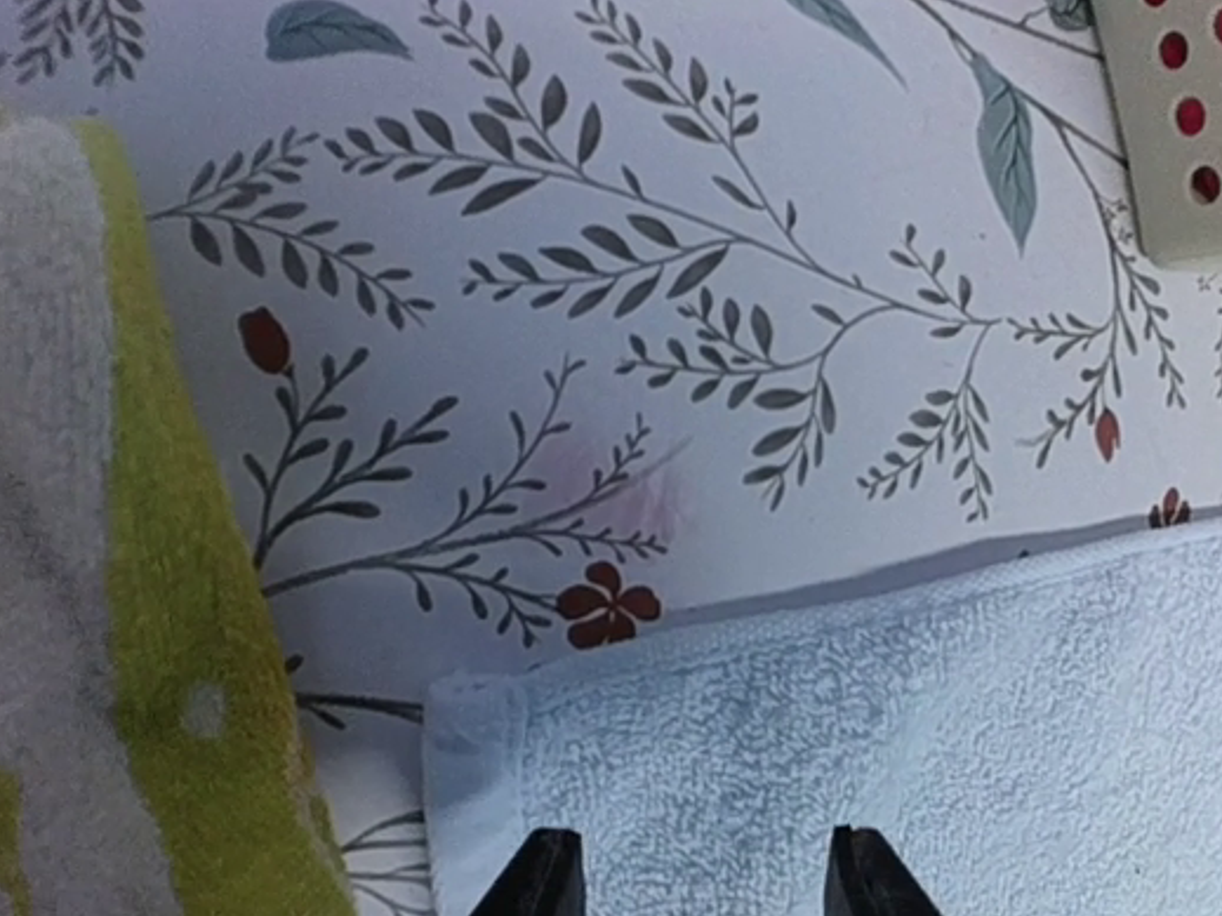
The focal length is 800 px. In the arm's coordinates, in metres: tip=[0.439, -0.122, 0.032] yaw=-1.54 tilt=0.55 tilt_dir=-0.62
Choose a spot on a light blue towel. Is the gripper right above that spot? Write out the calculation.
Light blue towel: at (1164, 757)
Where the gripper would land: (644, 780)
Offset right in the picture ≈ 0.129 m
Offset up in the picture ≈ -0.023 m, ignoring height (the point only appears above the landing spot because of the viewpoint)
Picture right, in the arm's axes = (cos(yaw), sin(yaw)) = (cos(-1.54), sin(-1.54)) = (0.031, -1.000)
Picture up, in the arm's axes = (-sin(yaw), cos(yaw)) = (1.000, 0.031)
Move = offset right × picture right + offset up × picture up = 0.129 × (0.031, -1.000) + (-0.023) × (1.000, 0.031) = (-0.019, -0.130) m
Target = tip + move = (0.439, -0.122) + (-0.019, -0.130) = (0.420, -0.252) m
Distance to move = √((-0.019)² + (-0.130)²) = 0.131 m
Lined up (within 0.02 m)? 0.131 ≥ 0.02, so no
